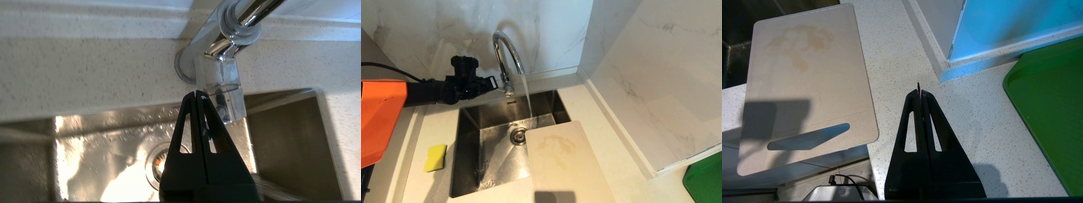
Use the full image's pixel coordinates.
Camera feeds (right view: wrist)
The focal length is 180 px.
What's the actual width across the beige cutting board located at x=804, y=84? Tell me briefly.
Approximately 25.9 cm.

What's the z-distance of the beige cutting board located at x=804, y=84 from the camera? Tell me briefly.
Close to 38.2 cm.

